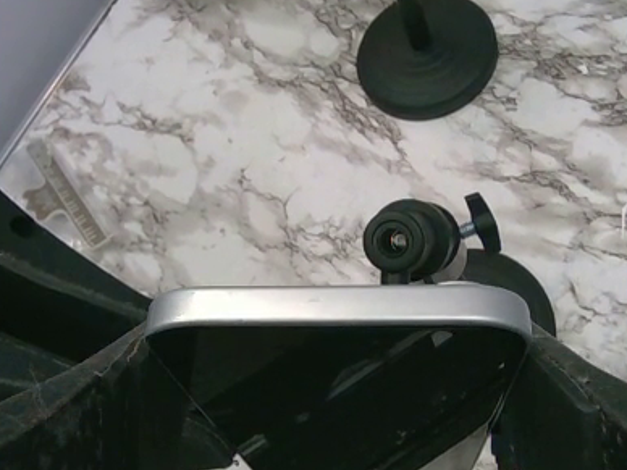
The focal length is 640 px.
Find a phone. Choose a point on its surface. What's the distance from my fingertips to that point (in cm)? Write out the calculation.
Where the fingertips would meet: pixel (343, 335), depth ≈ 14.9 cm
Phone: pixel (340, 388), depth ≈ 13.7 cm
Forward = object depth − fingertip depth = 13.7 − 14.9 = -1.2 cm
Right of the fingertips ≈ 0.0 cm
Down from the fingertips ≈ 1.0 cm
Distance = √(forward² + right² + down²) = √((-1.2)² + 0.0² + 1.0²) = 1.6 cm
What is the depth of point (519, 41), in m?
0.487
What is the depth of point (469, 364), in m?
0.130
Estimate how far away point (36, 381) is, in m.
0.153
